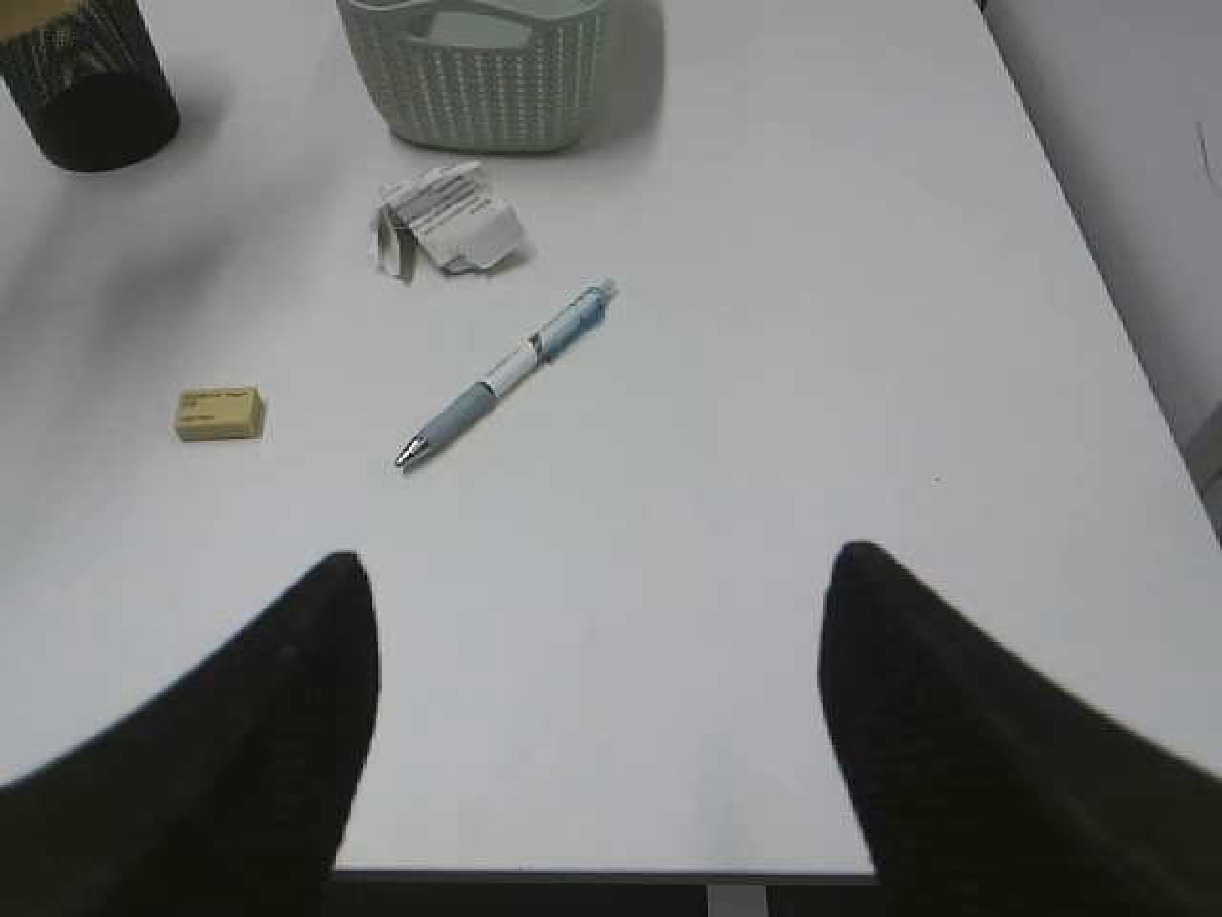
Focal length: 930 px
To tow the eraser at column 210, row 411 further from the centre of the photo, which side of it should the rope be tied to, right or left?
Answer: Left
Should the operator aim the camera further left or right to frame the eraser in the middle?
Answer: Left
